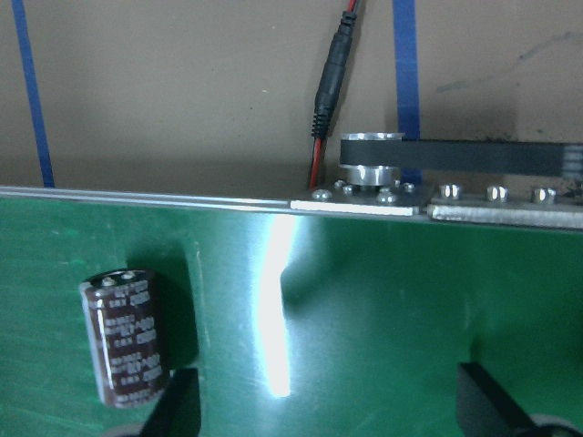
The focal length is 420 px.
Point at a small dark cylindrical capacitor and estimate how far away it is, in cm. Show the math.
Position in the image: (120, 298)
Edges: (115, 270), (134, 405)
Apparent span = √((134 - 115)² + (405 - 270)²) = 136 px
True span ≈ 5.8 cm
Distance from the camera = focal length · true span / apparent span = 420 · 5.8 / 136 = 17.9 cm
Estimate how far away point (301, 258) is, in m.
0.160
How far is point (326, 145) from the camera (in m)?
0.217
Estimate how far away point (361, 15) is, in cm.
20.1
